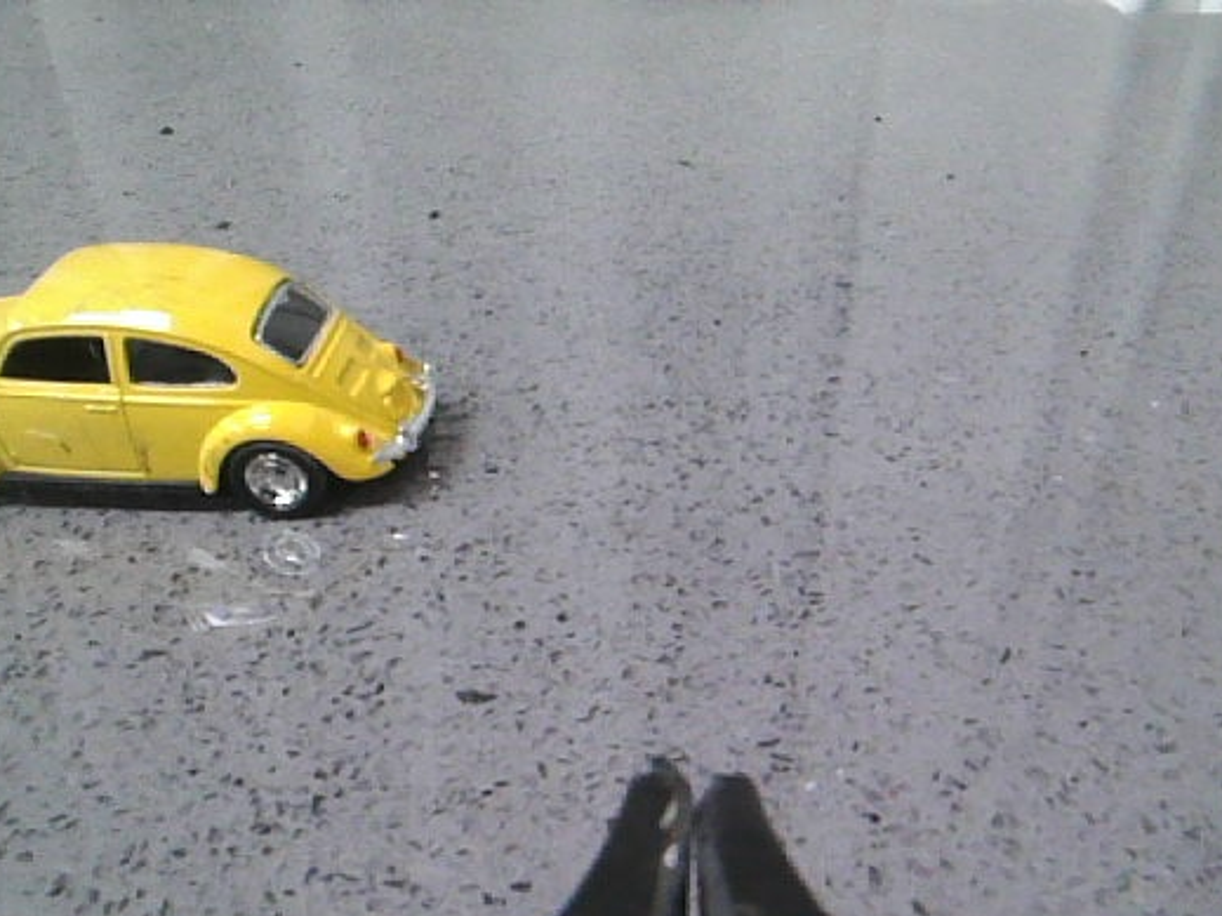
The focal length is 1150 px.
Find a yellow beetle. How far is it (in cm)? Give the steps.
Position in the image: (149, 363)
Edge pixels: (177, 481), (189, 248)
Span in the image = sqrt((189 - 177)^2 + (481 - 248)^2) = 233 px
Real span ≈ 4.6 cm
Depth = focal length * real span / span in the image = 1150 * 4.6 / 233 = 22.7 cm
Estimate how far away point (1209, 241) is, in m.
0.346
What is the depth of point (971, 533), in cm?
22.7
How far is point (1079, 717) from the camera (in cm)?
18.7
